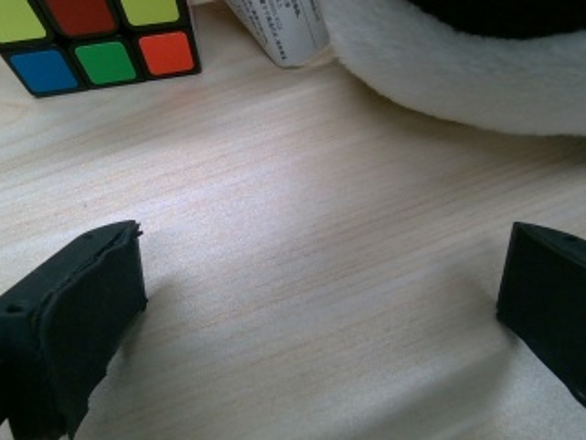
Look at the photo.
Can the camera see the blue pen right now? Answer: Nope
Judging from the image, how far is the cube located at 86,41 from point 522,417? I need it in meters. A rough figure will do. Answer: 0.15 meters
